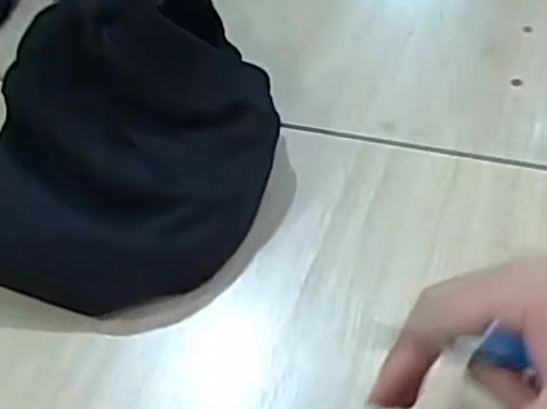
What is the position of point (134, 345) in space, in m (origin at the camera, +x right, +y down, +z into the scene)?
(-0.079, 0.080, 0.470)

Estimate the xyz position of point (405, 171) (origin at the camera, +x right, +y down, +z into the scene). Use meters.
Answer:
(0.089, -0.022, 0.540)

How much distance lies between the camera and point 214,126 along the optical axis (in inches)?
20.18

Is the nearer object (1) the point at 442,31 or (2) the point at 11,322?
(2) the point at 11,322

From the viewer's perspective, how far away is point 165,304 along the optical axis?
484mm

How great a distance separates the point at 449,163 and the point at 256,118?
0.135 metres

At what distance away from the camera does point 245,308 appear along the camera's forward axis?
0.478 m

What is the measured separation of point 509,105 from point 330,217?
0.162 metres

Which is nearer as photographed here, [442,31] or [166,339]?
[166,339]

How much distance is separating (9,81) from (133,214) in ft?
0.507

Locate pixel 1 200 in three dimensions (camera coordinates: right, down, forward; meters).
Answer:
(-0.167, -0.003, 0.506)

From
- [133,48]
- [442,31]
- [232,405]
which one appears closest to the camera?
[232,405]

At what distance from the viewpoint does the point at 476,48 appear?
62.2 centimetres

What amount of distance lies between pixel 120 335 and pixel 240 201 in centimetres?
10.6

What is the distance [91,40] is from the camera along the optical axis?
0.516 meters

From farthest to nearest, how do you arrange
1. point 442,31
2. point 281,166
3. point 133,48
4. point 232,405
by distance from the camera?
point 442,31, point 281,166, point 133,48, point 232,405

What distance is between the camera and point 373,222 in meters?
0.511

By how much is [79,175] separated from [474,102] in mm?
278

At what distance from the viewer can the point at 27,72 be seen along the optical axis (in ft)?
1.811

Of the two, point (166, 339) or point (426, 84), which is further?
point (426, 84)

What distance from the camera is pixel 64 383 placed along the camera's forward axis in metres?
0.455

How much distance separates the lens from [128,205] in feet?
1.623

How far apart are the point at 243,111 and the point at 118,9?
0.104 meters
